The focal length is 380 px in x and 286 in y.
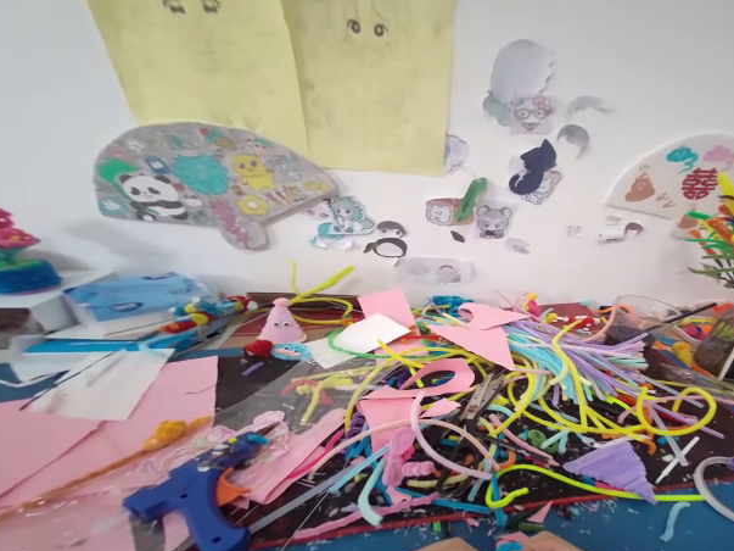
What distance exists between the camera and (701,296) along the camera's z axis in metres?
0.684

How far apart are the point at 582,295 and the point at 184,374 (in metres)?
0.669

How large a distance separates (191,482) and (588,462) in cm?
35.5

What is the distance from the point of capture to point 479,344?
1.709 feet

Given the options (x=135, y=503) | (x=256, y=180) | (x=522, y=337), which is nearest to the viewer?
(x=135, y=503)

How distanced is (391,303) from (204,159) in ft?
1.198

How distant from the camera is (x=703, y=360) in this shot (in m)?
0.508

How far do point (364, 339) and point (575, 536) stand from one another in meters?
0.405

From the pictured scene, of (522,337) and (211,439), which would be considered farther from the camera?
(522,337)

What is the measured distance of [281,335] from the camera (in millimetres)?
598

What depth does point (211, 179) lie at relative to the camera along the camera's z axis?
0.689 meters

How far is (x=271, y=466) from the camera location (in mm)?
374

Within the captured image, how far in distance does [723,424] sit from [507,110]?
0.639 m

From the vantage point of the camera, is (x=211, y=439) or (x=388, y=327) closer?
(x=211, y=439)

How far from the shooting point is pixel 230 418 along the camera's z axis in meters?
0.464

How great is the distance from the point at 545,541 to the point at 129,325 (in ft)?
2.114

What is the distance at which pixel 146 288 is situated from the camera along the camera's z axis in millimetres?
705

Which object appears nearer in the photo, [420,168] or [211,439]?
[211,439]

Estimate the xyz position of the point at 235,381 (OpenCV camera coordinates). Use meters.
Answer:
(-0.154, 0.175, 0.524)

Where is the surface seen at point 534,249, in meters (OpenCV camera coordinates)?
(0.305, -0.067, 0.676)

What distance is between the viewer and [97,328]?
2.225ft

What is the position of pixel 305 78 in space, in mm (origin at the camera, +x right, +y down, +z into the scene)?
(-63, -328, 602)

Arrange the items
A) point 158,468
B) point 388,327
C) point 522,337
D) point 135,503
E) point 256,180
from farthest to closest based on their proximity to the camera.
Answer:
1. point 256,180
2. point 388,327
3. point 522,337
4. point 158,468
5. point 135,503
